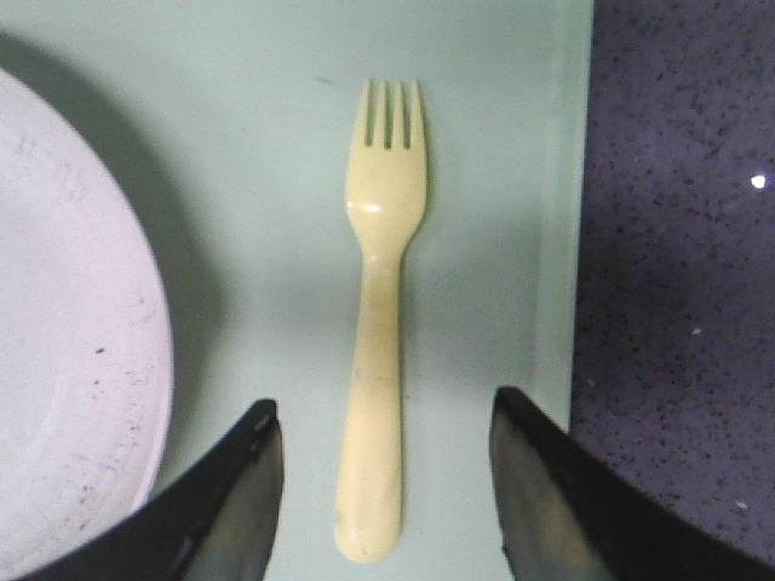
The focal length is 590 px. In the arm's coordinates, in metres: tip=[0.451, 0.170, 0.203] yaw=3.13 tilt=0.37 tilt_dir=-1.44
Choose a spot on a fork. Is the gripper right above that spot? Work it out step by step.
Fork: at (385, 170)
Spot straight below the gripper: (410, 372)
Offset right in the picture ≈ -0.006 m
Offset up in the picture ≈ 0.066 m
Picture right, in the arm's axes = (cos(yaw), sin(yaw)) = (cos(3.13), sin(3.13)) = (-1.000, 0.012)
Picture up, in the arm's axes = (-sin(yaw), cos(yaw)) = (-0.012, -1.000)
Move = offset right × picture right + offset up × picture up = -0.006 × (-1.000, 0.012) + 0.066 × (-0.012, -1.000) = (0.005, -0.066) m
New position = tip + move = (0.451, 0.170) + (0.005, -0.066) = (0.456, 0.104) m
Distance to move = √(0.005² + (-0.066)²) = 0.066 m
Lined up (within 0.02 m)? 0.066 ≥ 0.02, so no
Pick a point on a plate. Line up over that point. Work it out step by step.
Plate: at (85, 327)
Spot straight below the gripper: (410, 372)
Offset right in the picture ≈ -0.104 m
Offset up in the picture ≈ 0.018 m
Picture right, in the arm's axes = (cos(yaw), sin(yaw)) = (cos(3.13), sin(3.13)) = (-1.000, 0.012)
Picture up, in the arm's axes = (-sin(yaw), cos(yaw)) = (-0.012, -1.000)
Move = offset right × picture right + offset up × picture up = -0.104 × (-1.000, 0.012) + 0.018 × (-0.012, -1.000) = (0.104, -0.019) m
New position = tip + move = (0.451, 0.170) + (0.104, -0.019) = (0.555, 0.151) m
Distance to move = √(0.104² + (-0.019)²) = 0.106 m
Already lined up (within 0.02 m)? 0.106 ≥ 0.02, so no
